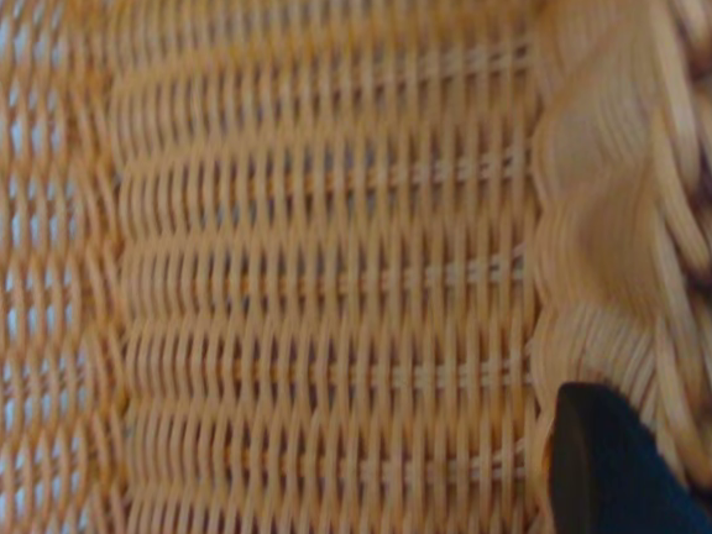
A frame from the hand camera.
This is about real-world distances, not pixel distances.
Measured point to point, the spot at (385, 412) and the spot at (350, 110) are 7.8 centimetres apart.
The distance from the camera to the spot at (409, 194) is 18.9 centimetres.
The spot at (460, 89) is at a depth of 18.4 centimetres.
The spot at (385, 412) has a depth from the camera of 19.3 centimetres.
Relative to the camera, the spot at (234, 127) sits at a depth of 20.9 centimetres.
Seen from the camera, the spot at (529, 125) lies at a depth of 17.7 centimetres.
